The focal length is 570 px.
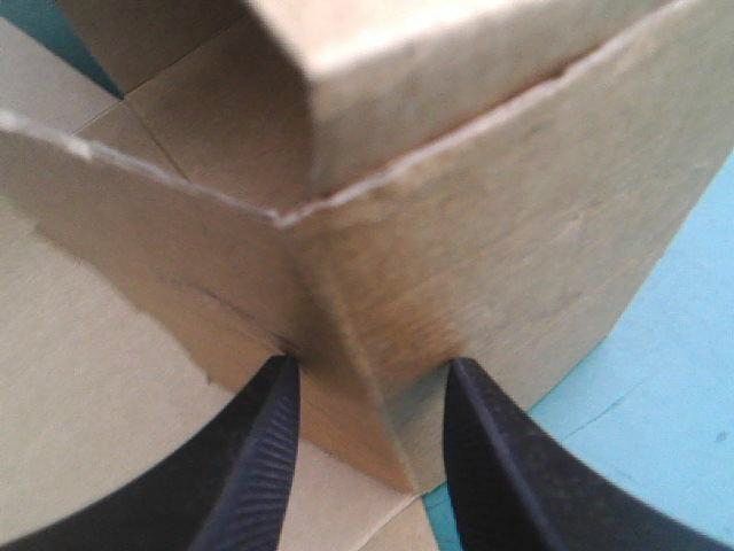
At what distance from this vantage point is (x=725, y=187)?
248mm

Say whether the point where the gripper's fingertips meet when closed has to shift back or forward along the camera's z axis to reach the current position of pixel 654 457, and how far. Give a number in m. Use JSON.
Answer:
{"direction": "forward", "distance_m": 0.089}

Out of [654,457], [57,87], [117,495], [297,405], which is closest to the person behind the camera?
[117,495]

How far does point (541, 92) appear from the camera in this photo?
0.246ft

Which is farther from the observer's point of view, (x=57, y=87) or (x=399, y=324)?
(x=57, y=87)

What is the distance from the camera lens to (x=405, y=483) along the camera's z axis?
19.4 cm

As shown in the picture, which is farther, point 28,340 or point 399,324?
point 28,340

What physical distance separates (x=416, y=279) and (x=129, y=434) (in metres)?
0.214

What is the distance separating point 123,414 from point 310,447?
89mm

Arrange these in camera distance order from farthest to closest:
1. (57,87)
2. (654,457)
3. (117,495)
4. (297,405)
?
(57,87), (654,457), (297,405), (117,495)

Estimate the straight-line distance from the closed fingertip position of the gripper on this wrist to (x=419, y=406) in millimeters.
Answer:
16

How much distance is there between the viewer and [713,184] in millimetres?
250

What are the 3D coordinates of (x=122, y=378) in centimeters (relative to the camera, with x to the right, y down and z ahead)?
(-11.2, 6.0, 26.4)

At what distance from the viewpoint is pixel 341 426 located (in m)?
0.160

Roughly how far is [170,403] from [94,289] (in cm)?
7.6

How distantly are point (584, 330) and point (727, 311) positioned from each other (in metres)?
0.079

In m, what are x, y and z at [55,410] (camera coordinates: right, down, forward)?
(-0.142, 0.074, 0.262)

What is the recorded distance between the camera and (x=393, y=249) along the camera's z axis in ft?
0.253

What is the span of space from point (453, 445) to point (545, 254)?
1.65 inches

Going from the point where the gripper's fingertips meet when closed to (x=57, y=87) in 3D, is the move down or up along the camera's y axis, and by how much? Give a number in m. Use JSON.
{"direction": "up", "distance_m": 0.131}

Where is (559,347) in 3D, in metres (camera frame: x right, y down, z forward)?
(0.062, 0.031, 0.181)

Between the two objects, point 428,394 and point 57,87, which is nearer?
point 428,394

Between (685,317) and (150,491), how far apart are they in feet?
0.724

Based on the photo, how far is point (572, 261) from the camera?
0.129 metres

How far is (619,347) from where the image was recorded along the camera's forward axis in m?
0.228

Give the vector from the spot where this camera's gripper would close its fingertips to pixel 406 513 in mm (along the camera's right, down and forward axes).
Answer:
(14, 69, 95)

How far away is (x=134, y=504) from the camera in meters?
0.067
